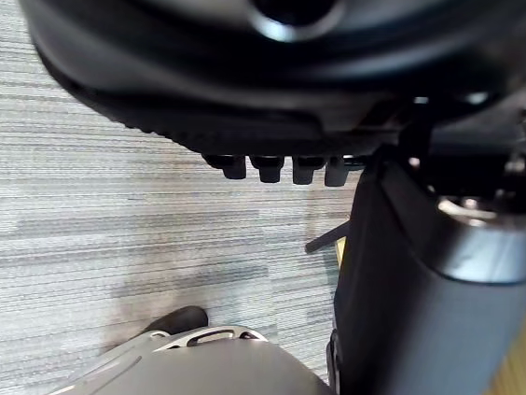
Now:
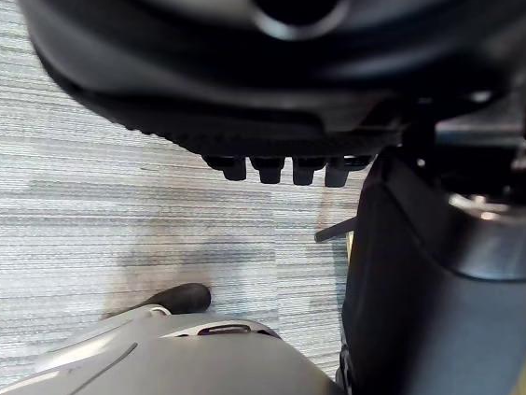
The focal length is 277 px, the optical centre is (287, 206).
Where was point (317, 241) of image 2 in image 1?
[308, 252]
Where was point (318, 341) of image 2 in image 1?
[319, 352]
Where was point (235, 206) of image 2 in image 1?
[224, 227]
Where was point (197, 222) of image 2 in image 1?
[188, 246]
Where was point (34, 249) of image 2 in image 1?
[26, 289]
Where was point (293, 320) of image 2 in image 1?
[292, 334]
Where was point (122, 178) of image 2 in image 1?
[110, 210]
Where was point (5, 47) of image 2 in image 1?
out of view
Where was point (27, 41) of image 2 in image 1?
[7, 86]
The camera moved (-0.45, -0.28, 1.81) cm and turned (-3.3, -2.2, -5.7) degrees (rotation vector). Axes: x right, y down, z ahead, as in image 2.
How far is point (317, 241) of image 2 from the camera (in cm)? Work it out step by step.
Same point in image 1: (308, 252)
Lens distortion: small
Corrected for the turn = (308, 252) rotated by (3.3, 2.2, 5.7) degrees = (315, 238)
Parallax in y = 238 - 241 = -3 px, too small to triangulate
Estimated depth ≈ 58.7 cm
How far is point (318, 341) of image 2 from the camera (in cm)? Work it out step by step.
Same point in image 1: (319, 352)
Lens distortion: small
Corrected for the turn = (319, 352) rotated by (3.3, 2.2, 5.7) degrees = (315, 336)
Parallax in y = 336 - 341 = -5 px, too small to triangulate
Estimated depth ≈ 55.5 cm
